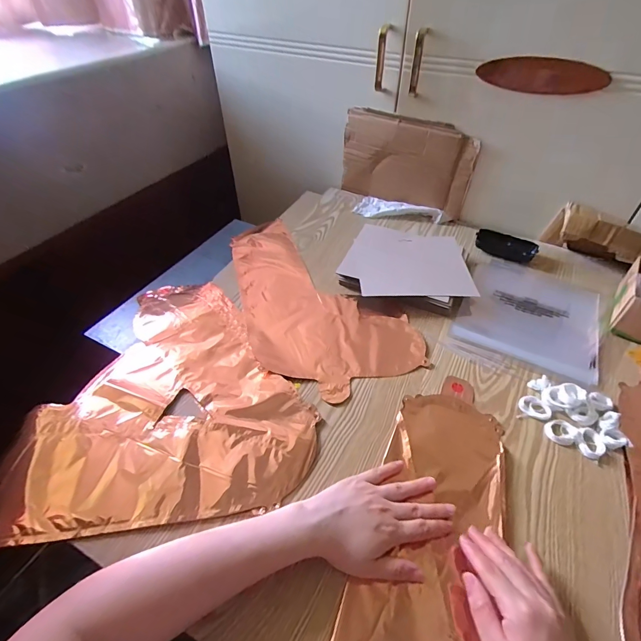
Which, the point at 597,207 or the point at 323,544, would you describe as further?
the point at 597,207

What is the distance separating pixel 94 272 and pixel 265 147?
0.69m

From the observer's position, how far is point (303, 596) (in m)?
0.34

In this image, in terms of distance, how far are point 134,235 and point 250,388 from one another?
671 mm

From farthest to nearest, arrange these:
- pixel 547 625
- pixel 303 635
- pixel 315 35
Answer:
pixel 315 35 > pixel 303 635 > pixel 547 625

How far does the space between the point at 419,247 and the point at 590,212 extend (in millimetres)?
318

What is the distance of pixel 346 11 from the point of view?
1129 mm

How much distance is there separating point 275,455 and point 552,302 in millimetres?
526

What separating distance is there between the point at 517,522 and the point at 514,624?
11.2 centimetres

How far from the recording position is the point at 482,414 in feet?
1.57

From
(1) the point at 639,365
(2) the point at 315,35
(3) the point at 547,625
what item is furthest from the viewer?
(2) the point at 315,35

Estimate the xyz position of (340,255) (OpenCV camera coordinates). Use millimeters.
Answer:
(39, -126, 713)

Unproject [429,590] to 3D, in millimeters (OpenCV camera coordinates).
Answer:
(103, 256, 349)

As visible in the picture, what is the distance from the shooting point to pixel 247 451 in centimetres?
43.9

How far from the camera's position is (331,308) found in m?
0.61

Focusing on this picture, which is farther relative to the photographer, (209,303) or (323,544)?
(209,303)

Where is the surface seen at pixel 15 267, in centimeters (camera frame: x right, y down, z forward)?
(-57.7, -10.0, 69.5)

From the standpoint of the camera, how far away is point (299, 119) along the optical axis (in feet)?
4.29

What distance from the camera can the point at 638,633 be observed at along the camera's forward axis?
32.5 centimetres

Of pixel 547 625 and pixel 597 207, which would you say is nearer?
pixel 547 625

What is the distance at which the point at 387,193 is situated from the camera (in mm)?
865

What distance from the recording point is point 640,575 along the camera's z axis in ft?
1.17

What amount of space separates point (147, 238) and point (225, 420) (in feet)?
2.35
